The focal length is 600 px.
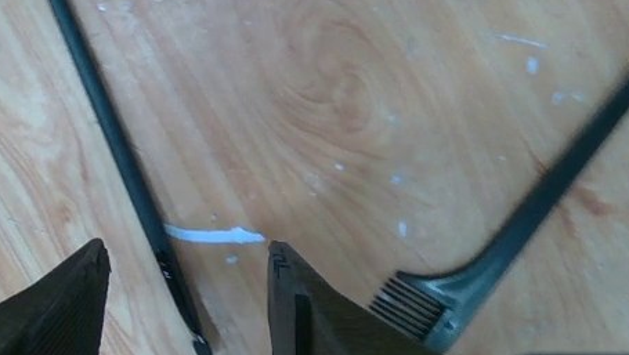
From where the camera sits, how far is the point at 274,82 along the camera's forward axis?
0.168m

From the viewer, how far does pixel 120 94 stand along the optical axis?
169mm

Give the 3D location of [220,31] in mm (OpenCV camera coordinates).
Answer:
(-27, -41, 166)

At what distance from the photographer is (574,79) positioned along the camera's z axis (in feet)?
0.551

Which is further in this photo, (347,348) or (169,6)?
(169,6)

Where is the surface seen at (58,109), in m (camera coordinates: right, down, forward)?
(-0.077, -0.021, 0.169)

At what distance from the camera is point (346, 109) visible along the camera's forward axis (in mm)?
169

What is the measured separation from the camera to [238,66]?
0.550ft

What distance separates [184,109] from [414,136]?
65 millimetres

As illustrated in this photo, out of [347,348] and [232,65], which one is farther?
[232,65]

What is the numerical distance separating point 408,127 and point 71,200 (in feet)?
0.334

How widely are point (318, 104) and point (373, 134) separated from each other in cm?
1.7

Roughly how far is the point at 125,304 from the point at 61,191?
0.133 ft

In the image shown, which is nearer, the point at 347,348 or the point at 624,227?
the point at 347,348

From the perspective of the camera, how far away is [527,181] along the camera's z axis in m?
0.172

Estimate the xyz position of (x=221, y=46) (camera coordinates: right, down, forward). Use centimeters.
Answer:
(-2.6, -3.7, 16.6)

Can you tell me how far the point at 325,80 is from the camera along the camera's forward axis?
6.62 inches

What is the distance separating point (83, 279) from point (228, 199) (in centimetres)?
6.7

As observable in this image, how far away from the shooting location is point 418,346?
8.6cm

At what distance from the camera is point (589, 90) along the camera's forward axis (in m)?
0.168

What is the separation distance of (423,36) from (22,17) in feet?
0.378
